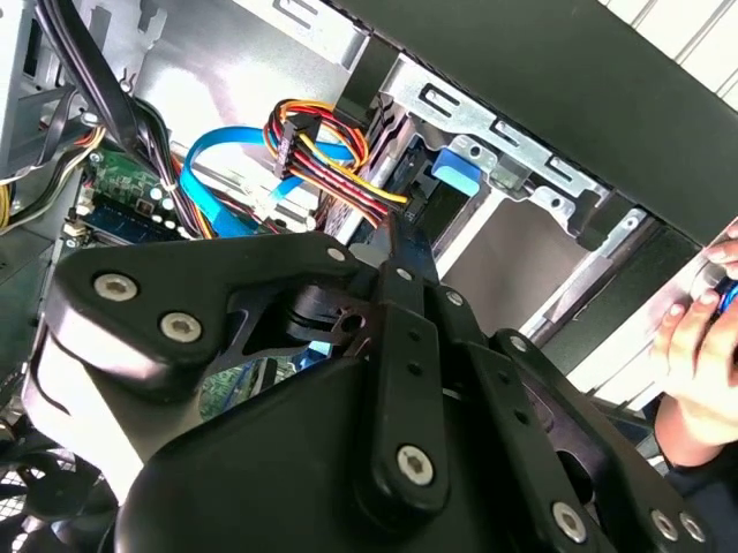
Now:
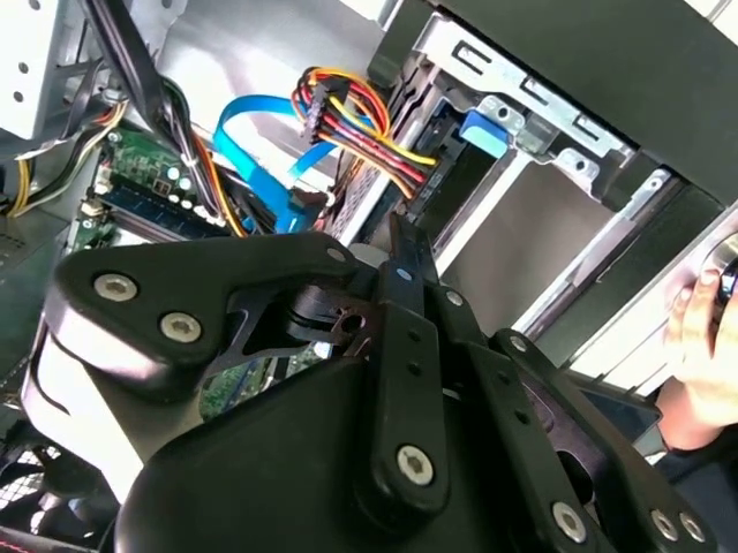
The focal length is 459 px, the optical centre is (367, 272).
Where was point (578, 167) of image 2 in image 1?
[553, 204]
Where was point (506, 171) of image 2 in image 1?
[481, 207]
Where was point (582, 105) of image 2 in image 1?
[554, 147]
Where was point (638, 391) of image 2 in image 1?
[629, 406]
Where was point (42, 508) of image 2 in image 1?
[24, 530]
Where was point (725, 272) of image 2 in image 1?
[719, 290]
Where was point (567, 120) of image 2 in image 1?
[540, 161]
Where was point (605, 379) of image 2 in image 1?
[597, 394]
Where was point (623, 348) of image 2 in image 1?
[613, 364]
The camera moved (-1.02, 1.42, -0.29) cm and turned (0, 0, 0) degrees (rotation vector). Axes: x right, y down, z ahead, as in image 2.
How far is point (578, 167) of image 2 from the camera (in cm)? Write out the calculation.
In image 1: (553, 204)
Lens distortion: small
Without the rotation = (553, 204) rotated by (0, 0, 0) degrees = (553, 204)
Shift in y = 204 - 167 = 37 px
Pixels from centre = 204 - 272 = -68 px
Depth = (focal length * move down - pixels from centre * move ahead) / shift = (459 * 1.42 - (-68) * (-0.29)) / 37 = (651.78 - 19.72) / 37 = 632.06 / 37 = 17.1 cm
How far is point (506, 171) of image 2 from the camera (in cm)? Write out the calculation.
In image 1: (481, 207)
Lens distortion: small
Without the rotation = (481, 207) rotated by (0, 0, 0) degrees = (481, 207)
Shift in y = 207 - 171 = 36 px
Pixels from centre = 207 - 272 = -65 px
Depth = (focal length * move down - pixels from centre * move ahead) / shift = (459 * 1.42 - (-65) * (-0.29)) / 36 = (651.78 - 18.85) / 36 = 632.93 / 36 = 17.6 cm
